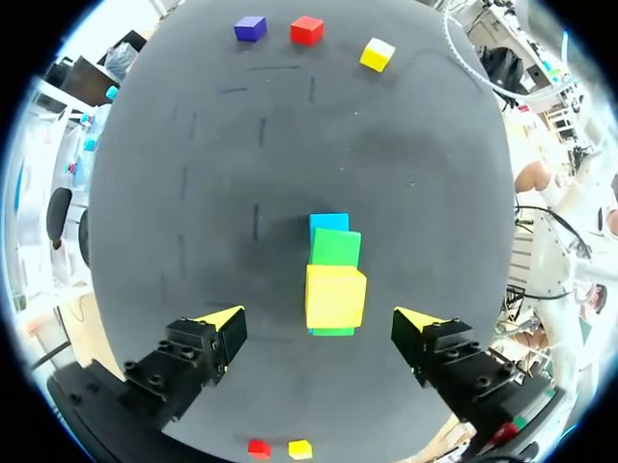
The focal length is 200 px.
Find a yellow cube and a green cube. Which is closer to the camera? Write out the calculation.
Yellow cube: pixel (335, 288), depth ≈ 10.2 cm
Green cube: pixel (335, 246), depth ≈ 13.1 cm
Depths: 10.2 < 13.1
Closer to the camera: yellow cube
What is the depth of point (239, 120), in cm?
17.5
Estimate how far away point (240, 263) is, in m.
0.185
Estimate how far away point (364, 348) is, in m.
0.203
